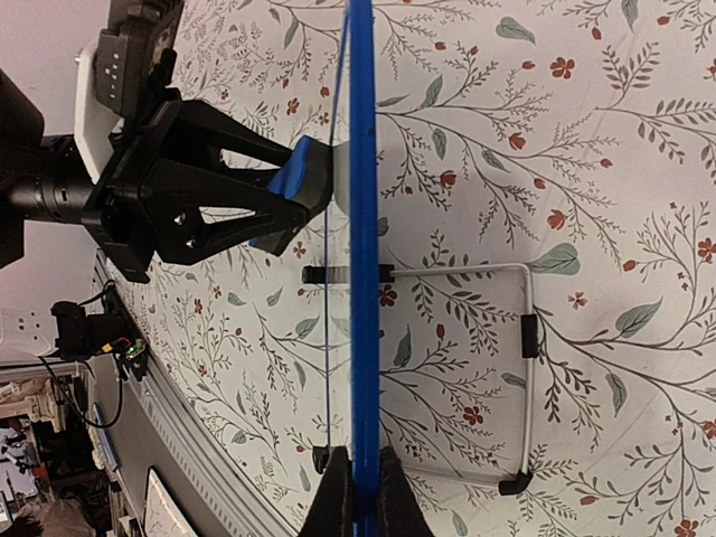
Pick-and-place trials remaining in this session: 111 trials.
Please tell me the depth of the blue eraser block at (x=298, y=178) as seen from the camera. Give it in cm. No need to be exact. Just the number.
17

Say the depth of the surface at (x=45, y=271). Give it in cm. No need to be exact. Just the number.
59

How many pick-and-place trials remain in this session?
There are 111 trials remaining in this session.

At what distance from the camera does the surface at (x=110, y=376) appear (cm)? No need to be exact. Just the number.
63

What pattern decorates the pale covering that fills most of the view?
Red flowers and leafy branches

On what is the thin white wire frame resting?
The thin white wire frame is resting on the covered tabletop.

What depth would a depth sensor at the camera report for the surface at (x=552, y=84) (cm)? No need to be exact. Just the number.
20

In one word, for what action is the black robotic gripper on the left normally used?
Grasping

